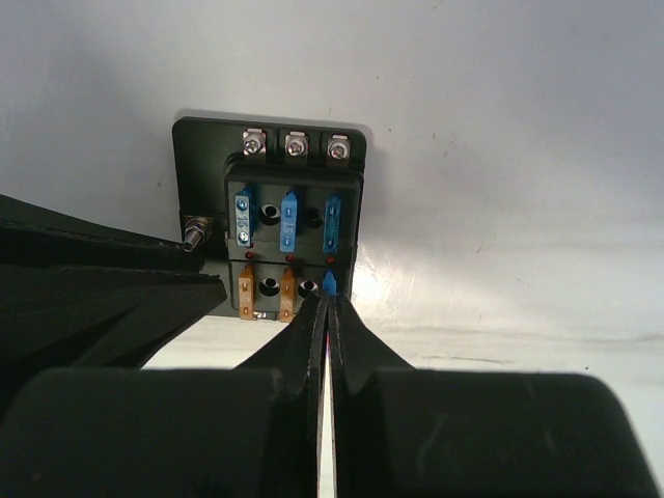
Input: How far to the side of the end effector does the blue fuse @ <288, 204> lie? Round it.
Output: 0.01 m left
Input: if the hand moves 0.04 m straight ahead, does it still fall short of the blue fuse @ <288, 204>
Output: no
